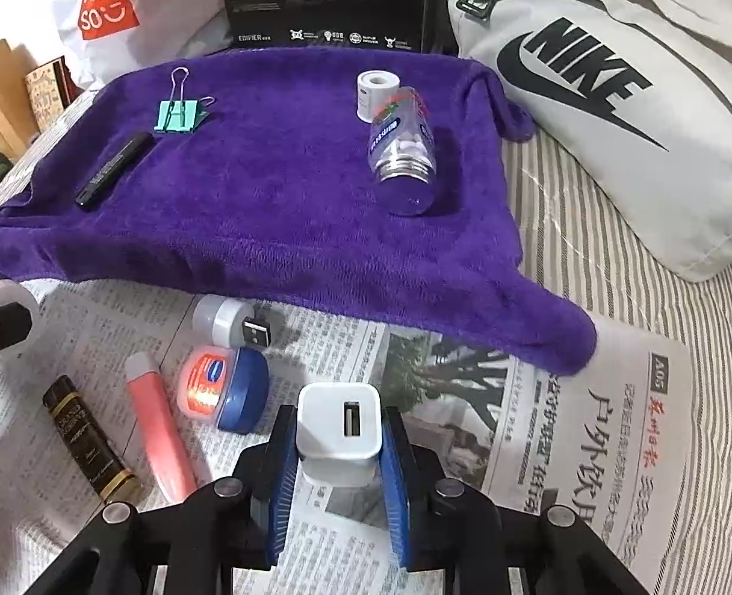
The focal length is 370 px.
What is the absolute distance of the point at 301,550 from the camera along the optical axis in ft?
0.393

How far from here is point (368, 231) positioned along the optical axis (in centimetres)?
19.1

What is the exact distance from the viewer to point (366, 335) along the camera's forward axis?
16.7cm

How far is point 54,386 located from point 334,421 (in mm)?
160

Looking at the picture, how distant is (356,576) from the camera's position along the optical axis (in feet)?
0.375

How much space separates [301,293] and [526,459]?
123 mm

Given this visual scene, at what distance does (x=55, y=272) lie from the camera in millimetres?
179

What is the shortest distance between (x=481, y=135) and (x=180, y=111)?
0.218 meters

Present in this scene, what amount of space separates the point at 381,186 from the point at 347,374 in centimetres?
9.5

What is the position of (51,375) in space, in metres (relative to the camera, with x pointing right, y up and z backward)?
(-0.180, -0.042, -0.152)

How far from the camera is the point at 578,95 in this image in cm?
18.9

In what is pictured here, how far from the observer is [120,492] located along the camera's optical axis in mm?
119

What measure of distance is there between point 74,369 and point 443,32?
0.414m

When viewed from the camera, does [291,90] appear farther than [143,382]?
Yes

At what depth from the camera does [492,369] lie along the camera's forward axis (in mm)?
158

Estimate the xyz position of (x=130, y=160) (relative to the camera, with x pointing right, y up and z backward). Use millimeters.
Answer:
(-174, 107, -224)

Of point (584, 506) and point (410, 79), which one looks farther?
point (410, 79)

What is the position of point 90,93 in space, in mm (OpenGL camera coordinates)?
(-350, 278, -330)

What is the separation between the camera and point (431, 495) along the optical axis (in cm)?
7.1

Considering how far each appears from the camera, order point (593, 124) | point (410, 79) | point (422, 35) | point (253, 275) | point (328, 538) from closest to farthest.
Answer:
point (328, 538)
point (253, 275)
point (593, 124)
point (410, 79)
point (422, 35)

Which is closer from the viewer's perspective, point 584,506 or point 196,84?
point 584,506

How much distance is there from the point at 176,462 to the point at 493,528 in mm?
126

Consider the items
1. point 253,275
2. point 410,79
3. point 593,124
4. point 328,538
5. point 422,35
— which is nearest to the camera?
point 328,538
